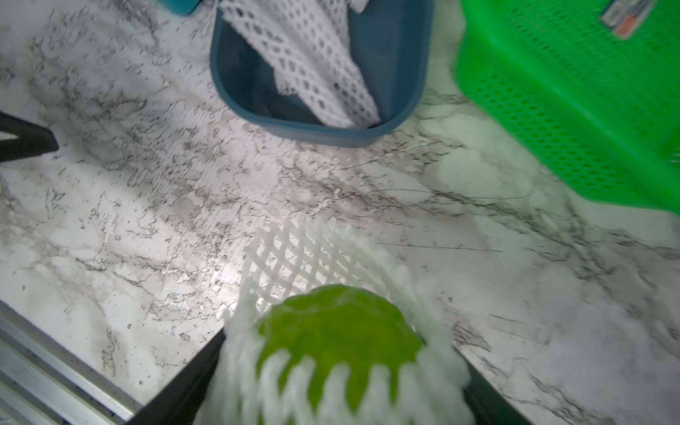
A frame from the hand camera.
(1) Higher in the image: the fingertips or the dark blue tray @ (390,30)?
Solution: The dark blue tray @ (390,30) is higher in the image.
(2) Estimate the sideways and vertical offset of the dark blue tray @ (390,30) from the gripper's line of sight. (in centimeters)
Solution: The move is 5.9cm right and 13.0cm up.
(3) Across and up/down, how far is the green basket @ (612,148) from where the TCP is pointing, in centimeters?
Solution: 17.1cm right and 5.2cm up should do it.
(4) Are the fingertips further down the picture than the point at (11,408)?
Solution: No.
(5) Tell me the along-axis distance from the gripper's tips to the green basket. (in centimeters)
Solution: 8.4cm ahead.
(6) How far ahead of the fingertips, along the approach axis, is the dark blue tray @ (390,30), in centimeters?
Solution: Around 23.2cm to go.
